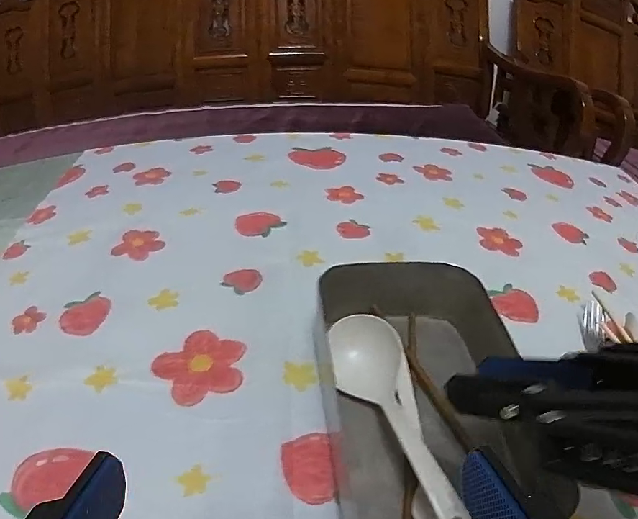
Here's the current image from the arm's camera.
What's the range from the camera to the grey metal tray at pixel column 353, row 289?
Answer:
32.8 centimeters
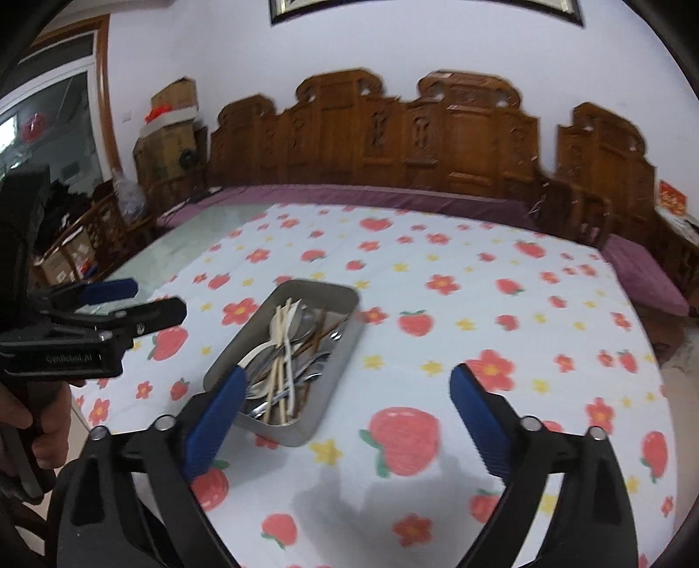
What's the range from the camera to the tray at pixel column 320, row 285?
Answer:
37.3 centimeters
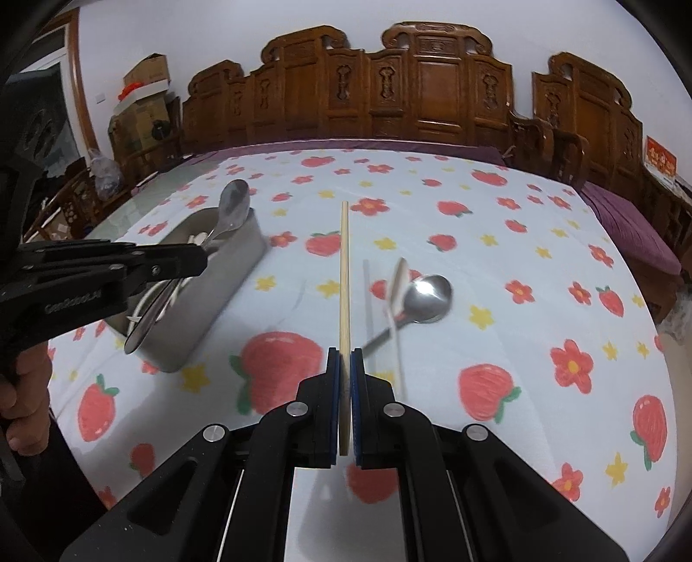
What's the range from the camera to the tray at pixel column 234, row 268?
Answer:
26.8 centimeters
